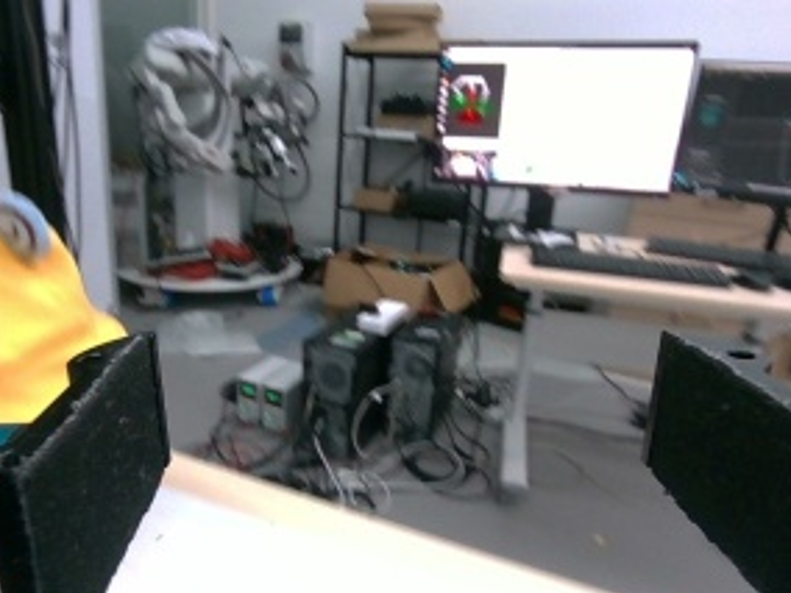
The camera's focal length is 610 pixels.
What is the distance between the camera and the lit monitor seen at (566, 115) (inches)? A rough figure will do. Close to 61 inches.
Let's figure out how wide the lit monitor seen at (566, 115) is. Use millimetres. Around 352 millimetres, I'd say.
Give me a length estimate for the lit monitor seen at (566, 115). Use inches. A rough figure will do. It's 24 inches long.
